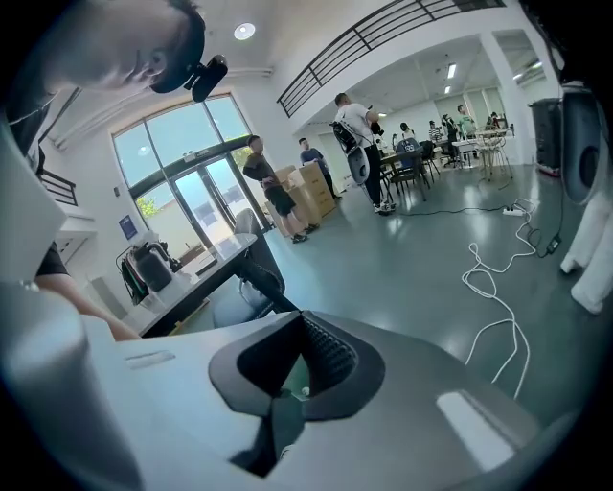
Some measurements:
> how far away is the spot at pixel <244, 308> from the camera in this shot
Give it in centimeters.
Around 63.9 centimeters.
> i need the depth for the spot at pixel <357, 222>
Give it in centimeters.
Approximately 188.7 centimeters.
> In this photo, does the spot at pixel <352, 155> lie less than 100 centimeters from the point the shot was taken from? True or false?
false
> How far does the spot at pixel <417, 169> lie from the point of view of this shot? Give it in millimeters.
The depth is 1413 millimeters.
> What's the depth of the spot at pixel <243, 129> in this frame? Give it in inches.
It's roughly 128.3 inches from the lens.
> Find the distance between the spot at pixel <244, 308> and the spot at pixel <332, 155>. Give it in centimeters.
Around 570.5 centimeters, point to point.
